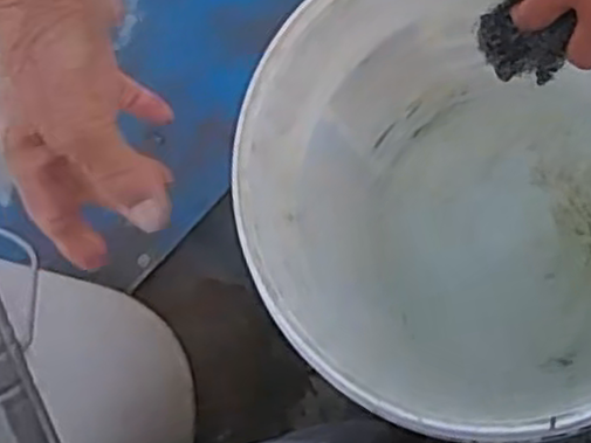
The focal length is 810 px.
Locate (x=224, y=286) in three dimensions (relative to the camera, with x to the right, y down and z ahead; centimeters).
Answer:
(-6.2, 6.3, 87.0)

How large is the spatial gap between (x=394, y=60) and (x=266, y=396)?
0.377 meters

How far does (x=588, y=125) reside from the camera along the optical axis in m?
0.753

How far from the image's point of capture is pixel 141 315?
85.0 cm

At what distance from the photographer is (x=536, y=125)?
780mm

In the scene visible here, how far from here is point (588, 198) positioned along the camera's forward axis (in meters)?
0.754

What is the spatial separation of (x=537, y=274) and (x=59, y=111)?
502mm

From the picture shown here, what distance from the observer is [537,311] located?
28.95 inches

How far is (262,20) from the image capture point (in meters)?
0.887

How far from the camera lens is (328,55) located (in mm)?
536

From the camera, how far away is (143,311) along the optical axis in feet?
2.795

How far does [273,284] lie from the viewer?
47.1cm

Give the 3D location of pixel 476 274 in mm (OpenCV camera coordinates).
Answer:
(173, 50, 760)

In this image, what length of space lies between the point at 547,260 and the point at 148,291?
15.62 inches

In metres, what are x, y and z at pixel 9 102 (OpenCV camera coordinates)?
(-0.117, -0.054, 0.395)
